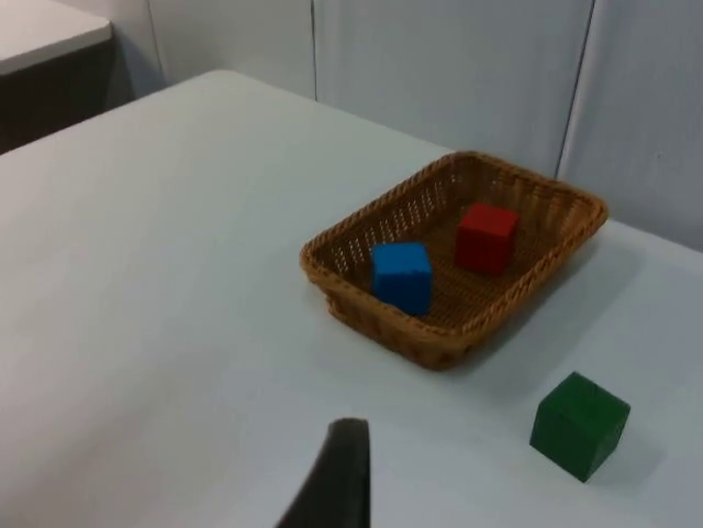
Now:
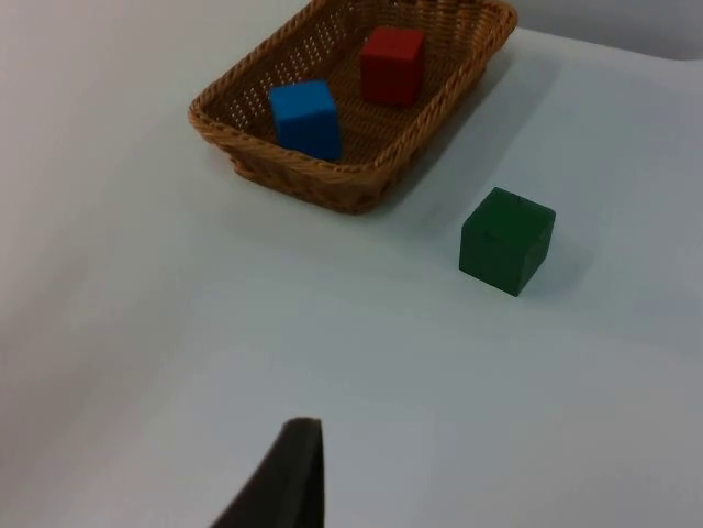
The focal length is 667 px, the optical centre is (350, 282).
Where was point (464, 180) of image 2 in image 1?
[542, 355]
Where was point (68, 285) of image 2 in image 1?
[165, 393]
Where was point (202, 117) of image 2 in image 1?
[311, 260]
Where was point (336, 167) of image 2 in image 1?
[426, 327]
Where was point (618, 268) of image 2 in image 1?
[688, 472]
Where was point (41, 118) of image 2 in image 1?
[165, 234]
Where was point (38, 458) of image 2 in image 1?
out of view
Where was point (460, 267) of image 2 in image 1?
[531, 443]
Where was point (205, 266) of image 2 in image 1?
[290, 397]
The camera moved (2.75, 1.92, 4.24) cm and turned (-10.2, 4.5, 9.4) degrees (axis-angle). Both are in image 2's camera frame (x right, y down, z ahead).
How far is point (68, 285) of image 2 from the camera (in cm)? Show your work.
In image 1: (165, 393)
Lens distortion: small
With the camera's turn undone = (165, 393) rotated by (10.2, -4.5, -9.4) degrees = (122, 308)
Disparity in x = 122 - 68 = 54 px
Pixels from centre = 122 - 350 = -228 px
Depth = (focal length * move right - pixels from centre * move ahead) / disparity = (667 * 2.75 - (-228) * 4.24) / 54 = (1834.25 - (-966.72)) / 54 = 2800.97 / 54 = 51.9 cm
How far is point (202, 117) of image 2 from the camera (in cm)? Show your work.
In image 1: (311, 260)
Lens distortion: small
With the camera's turn undone = (311, 260) rotated by (10.2, -4.5, -9.4) degrees = (244, 150)
Disparity in x = 244 - 202 = 42 px
Pixels from centre = 244 - 350 = -106 px
Depth = (focal length * move right - pixels from centre * move ahead) / disparity = (667 * 2.75 - (-106) * 4.24) / 42 = (1834.25 - (-449.44)) / 42 = 2283.69 / 42 = 54.4 cm
